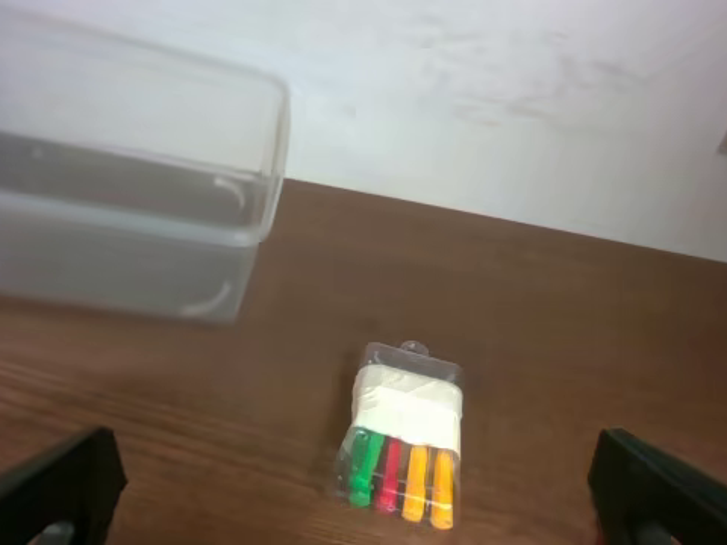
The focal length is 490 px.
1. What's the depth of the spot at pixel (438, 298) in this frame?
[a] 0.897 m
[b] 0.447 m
b
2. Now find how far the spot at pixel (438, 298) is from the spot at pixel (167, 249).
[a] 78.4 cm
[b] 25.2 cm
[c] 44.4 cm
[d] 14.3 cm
b
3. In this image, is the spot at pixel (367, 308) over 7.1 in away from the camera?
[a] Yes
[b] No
a
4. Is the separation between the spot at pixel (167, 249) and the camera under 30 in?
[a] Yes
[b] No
a
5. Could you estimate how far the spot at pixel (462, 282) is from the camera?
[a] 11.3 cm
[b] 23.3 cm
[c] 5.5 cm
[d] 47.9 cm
d
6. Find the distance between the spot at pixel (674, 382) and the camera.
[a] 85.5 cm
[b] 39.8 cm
b
